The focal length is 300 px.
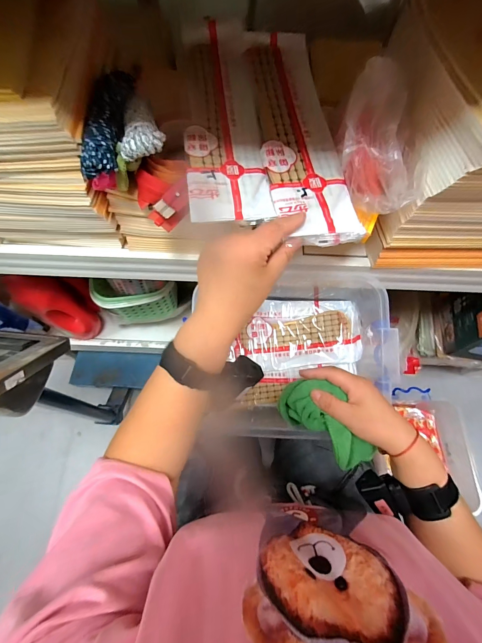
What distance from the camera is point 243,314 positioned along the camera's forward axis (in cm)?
29.3

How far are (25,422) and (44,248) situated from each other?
0.752 metres

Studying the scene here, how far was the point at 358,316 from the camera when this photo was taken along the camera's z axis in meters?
0.527

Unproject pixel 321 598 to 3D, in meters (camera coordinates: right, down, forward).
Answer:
(0.056, 0.192, 0.205)

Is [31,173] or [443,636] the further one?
[31,173]

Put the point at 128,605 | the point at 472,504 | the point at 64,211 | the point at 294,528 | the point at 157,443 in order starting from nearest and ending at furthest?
the point at 128,605
the point at 294,528
the point at 157,443
the point at 64,211
the point at 472,504

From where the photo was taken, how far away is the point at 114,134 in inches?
12.56

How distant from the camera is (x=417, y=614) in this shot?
20.2 cm

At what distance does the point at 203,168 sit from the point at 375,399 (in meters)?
0.336

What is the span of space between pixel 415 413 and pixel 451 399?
22.1 cm

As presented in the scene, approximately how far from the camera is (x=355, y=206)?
0.337 metres

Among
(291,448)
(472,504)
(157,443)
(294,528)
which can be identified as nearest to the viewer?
(294,528)

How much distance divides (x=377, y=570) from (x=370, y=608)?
0.025 metres

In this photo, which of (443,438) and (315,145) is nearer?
(315,145)

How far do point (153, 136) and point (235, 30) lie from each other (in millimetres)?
217

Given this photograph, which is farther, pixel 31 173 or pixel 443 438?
pixel 443 438

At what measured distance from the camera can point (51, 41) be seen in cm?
31.0

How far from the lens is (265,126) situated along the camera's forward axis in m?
0.354

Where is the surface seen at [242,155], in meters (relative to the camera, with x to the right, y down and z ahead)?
(0.001, -0.192, 0.342)

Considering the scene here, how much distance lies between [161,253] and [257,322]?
207 millimetres

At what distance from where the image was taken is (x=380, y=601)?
21.3 cm

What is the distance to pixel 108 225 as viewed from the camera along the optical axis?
0.406m

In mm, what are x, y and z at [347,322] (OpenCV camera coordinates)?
(197, 3, 546)
